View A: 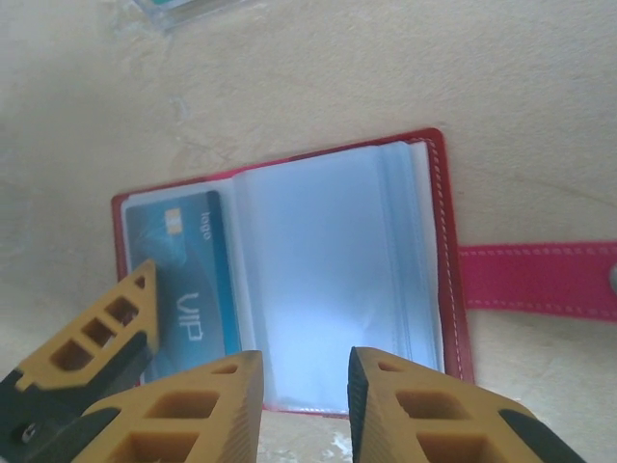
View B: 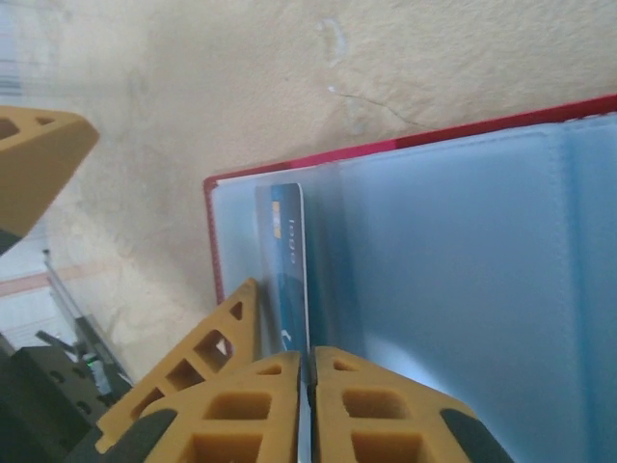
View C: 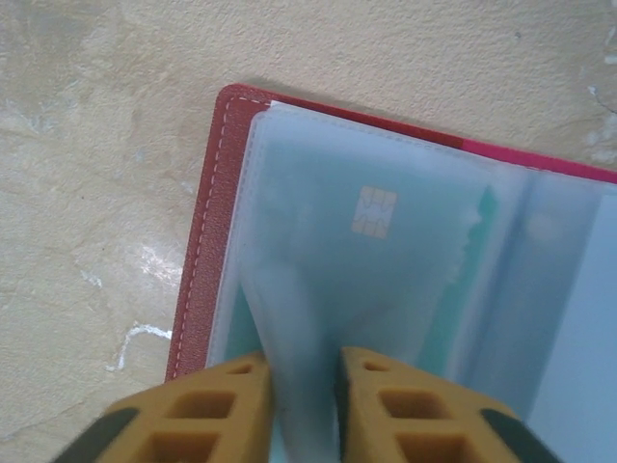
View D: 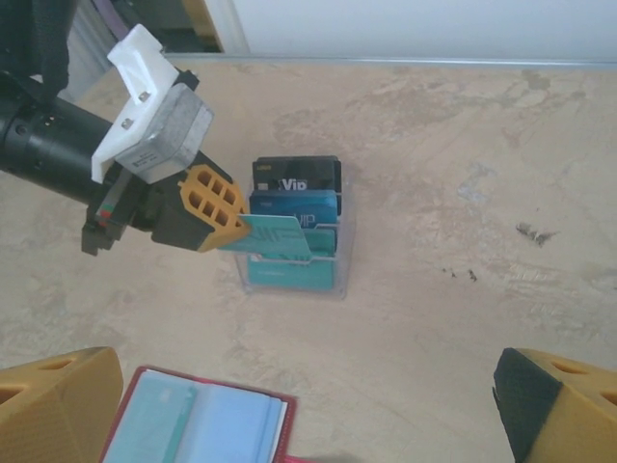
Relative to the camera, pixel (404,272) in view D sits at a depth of 14 in.
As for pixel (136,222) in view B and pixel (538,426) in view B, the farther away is pixel (136,222) in view B.
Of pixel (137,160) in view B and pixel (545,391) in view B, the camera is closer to pixel (545,391) in view B.
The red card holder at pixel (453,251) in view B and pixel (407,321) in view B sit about 1 in from each other.
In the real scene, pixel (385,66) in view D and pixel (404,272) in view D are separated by 14 in, point to point.
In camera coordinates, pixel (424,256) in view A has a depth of 5 in.
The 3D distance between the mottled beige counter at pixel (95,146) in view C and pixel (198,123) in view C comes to 1 in.
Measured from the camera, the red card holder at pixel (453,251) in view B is 3 in away.
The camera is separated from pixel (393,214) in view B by 4 in.
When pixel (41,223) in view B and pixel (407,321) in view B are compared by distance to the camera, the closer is pixel (407,321) in view B.
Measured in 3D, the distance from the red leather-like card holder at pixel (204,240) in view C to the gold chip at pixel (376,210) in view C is 2 in.
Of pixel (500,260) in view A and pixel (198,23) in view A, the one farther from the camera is pixel (198,23) in view A.
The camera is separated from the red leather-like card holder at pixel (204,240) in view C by 4 in.
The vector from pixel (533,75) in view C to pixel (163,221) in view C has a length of 4 in.
